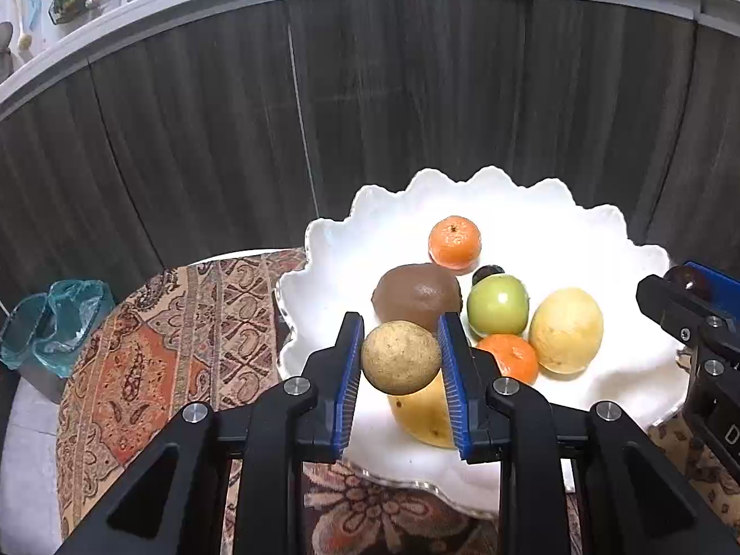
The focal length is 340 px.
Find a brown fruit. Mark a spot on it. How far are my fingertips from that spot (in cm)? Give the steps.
Where the fingertips would meet: at (400, 324), depth ≈ 13.1 cm
Brown fruit: at (416, 296), depth ≈ 22.0 cm
Forward = object depth - fingertip depth = 22.0 - 13.1 = 8.9 cm
Right of the fingertips ≈ 1.0 cm
Down from the fingertips ≈ 0.5 cm
Total distance = sqrt(forward^2 + right^2 + down^2) = sqrt(8.9^2 + 1.0^2 + 0.5^2) = 9.0 cm
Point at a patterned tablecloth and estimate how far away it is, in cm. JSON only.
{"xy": [143, 358], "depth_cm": 22.2}
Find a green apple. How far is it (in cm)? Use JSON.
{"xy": [498, 305], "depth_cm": 21.6}
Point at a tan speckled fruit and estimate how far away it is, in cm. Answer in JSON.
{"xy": [401, 356], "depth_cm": 9.9}
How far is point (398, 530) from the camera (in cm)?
14.0
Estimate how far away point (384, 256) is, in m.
0.295
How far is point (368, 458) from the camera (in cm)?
13.2
